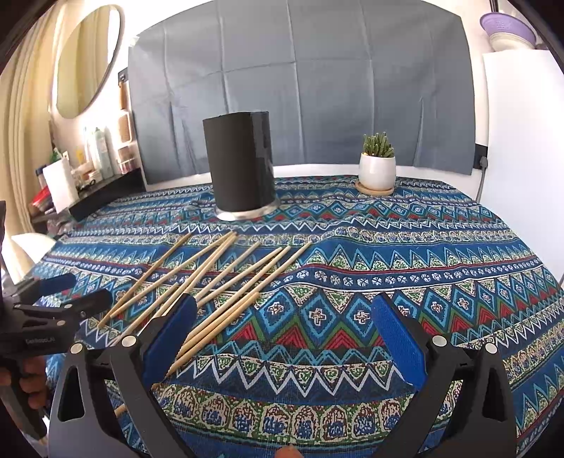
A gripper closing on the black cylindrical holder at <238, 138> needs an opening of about 10.0 cm.
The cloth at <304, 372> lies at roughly 12.4 cm from the camera.
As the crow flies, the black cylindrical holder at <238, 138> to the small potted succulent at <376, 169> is 25.5 cm.
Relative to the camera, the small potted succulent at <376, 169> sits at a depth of 36.5 cm.
